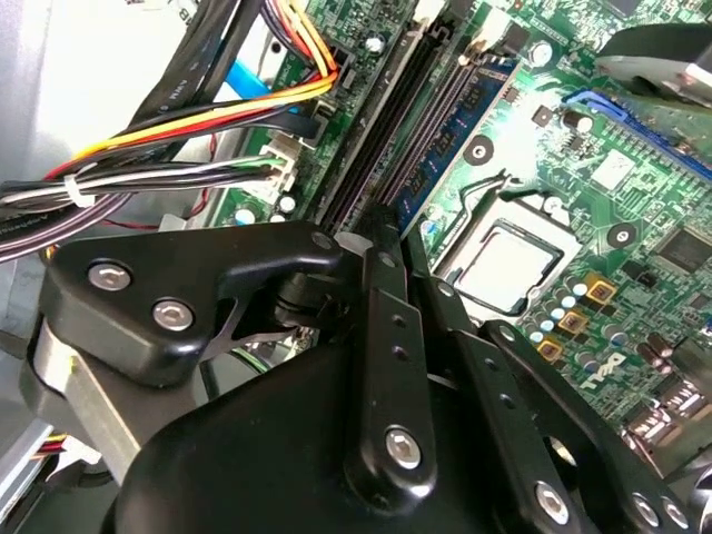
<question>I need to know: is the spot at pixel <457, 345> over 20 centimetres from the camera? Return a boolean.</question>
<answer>false</answer>
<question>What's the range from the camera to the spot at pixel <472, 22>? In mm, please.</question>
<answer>Maybe 139 millimetres.</answer>
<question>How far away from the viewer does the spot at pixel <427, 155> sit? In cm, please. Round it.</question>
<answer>16 centimetres or so.</answer>
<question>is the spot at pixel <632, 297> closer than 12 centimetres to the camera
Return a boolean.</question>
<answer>false</answer>
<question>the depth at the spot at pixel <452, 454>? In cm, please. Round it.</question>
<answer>Estimated at 8 centimetres.</answer>
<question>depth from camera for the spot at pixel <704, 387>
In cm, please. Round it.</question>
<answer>The camera is 20 centimetres from the spot at pixel <704, 387>.</answer>
